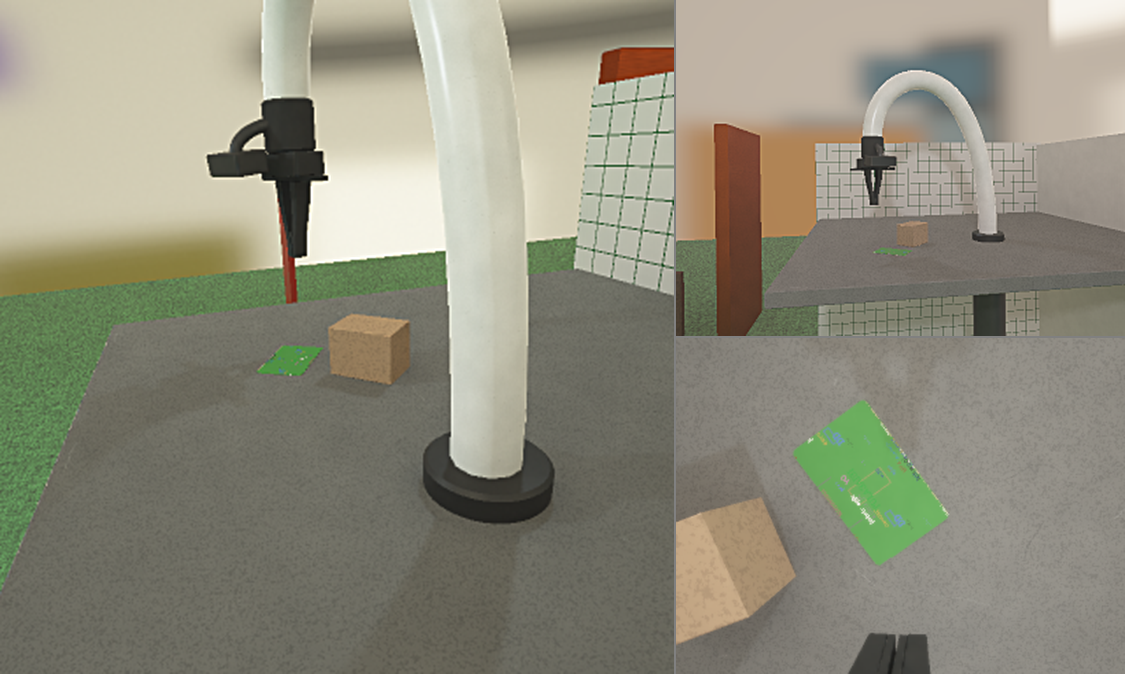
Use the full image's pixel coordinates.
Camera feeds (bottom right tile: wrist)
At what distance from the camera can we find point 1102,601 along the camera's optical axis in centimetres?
20.7

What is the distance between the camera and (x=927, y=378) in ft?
0.652

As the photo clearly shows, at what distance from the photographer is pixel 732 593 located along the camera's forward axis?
17.2 cm

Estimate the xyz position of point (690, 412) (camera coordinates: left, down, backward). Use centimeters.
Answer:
(12.1, -5.6, -21.8)

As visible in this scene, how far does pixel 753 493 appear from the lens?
222 millimetres

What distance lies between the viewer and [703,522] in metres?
0.169

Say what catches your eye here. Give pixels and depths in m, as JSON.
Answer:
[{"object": "card", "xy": [870, 483], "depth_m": 0.212}, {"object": "box", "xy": [677, 581], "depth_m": 0.174}]

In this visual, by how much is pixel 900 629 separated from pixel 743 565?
0.099 metres

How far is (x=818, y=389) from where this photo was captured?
20.7 centimetres

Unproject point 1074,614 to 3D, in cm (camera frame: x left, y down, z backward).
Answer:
(-10.9, 6.7, -21.1)

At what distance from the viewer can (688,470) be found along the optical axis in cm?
22.4

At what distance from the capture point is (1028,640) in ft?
0.711
